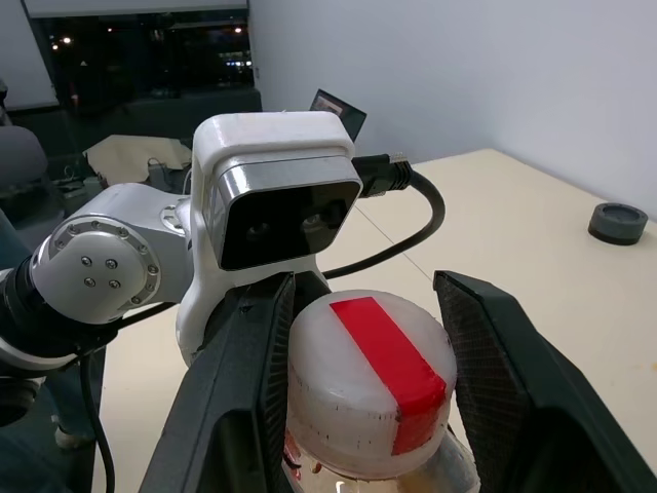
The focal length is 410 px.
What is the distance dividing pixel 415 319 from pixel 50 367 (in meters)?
0.238

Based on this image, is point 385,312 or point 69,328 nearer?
point 385,312

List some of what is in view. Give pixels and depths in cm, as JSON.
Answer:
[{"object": "white cap", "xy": [370, 381], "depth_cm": 7.9}]

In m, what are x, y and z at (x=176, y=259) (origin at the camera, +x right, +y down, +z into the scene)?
(-0.073, 0.006, 0.199)

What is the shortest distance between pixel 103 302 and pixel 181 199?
0.066m

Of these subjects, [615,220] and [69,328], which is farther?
[615,220]

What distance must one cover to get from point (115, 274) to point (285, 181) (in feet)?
0.439

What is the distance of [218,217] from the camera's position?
0.111m

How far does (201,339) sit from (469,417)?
107mm

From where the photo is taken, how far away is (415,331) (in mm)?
90

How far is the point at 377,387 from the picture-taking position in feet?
0.254

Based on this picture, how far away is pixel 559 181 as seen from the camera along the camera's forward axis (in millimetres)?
715

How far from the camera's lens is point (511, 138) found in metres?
0.792

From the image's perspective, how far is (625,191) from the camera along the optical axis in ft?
2.050

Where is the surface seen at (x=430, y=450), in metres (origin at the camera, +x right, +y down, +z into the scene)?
(0.022, 0.042, 0.084)

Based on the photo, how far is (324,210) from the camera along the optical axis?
0.390 ft

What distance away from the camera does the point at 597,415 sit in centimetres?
6.0

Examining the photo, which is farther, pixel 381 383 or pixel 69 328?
pixel 69 328
